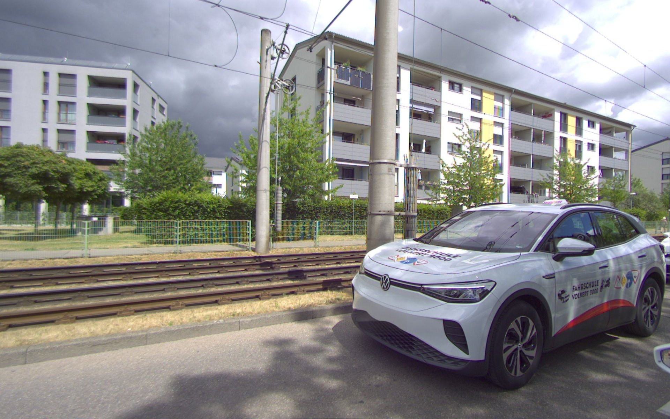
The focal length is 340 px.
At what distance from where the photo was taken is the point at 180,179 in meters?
21.7

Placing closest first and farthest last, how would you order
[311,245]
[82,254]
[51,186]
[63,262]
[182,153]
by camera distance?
[63,262]
[82,254]
[311,245]
[51,186]
[182,153]

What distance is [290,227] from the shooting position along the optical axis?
1642 cm

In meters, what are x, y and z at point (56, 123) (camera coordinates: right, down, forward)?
(-28.88, -8.76, 35.33)

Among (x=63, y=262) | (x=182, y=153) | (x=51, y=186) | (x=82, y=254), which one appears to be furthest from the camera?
(x=182, y=153)

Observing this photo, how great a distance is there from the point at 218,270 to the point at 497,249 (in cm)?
762

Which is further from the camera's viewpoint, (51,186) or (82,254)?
(51,186)

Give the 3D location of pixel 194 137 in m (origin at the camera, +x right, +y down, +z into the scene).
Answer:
(-9.63, -4.80, 23.19)

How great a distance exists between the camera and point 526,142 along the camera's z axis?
36.9m

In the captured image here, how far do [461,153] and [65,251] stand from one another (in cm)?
2447

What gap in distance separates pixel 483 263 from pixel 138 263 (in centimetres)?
953

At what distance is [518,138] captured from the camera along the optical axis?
119ft

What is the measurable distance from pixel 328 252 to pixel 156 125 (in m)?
16.0

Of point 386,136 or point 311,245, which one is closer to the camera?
point 386,136

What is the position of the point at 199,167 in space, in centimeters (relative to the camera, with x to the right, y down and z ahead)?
(-918, -281, 2277)

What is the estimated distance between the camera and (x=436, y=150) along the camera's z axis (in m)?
31.0

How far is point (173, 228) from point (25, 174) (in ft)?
22.9

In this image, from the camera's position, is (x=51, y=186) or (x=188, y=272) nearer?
(x=188, y=272)

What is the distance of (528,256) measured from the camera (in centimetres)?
318

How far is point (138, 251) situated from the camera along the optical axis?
11.1 meters

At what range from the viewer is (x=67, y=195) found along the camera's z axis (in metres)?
19.2

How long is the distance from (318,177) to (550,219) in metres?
13.7

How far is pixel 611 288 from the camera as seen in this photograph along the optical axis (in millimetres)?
3895
